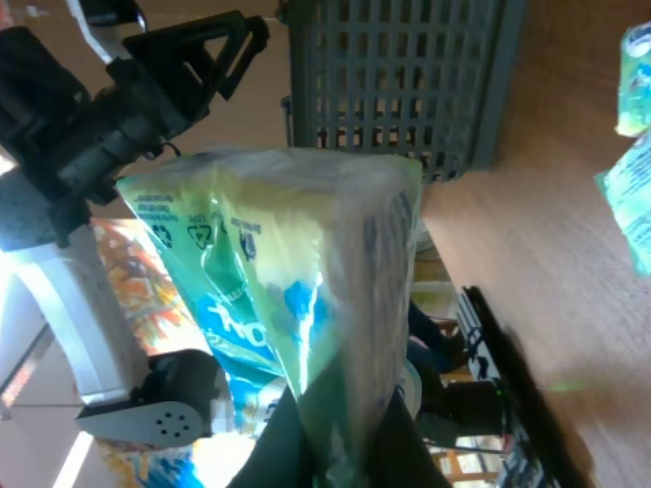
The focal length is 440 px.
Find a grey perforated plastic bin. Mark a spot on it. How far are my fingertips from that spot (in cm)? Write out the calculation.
Where the fingertips would meet: pixel (339, 404), depth ≈ 9.5 cm
Grey perforated plastic bin: pixel (403, 61), depth ≈ 52.4 cm
Forward = object depth − fingertip depth = 52.4 − 9.5 = 42.9 cm
Right of the fingertips ≈ 7.5 cm
Down from the fingertips ≈ -25.1 cm
Total distance = √(forward² + right² + down²) = √(42.9² + 7.5² + (-25.1)²) = 50.3 cm
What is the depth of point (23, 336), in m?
2.070
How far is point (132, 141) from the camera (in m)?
0.357
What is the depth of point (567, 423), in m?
0.436
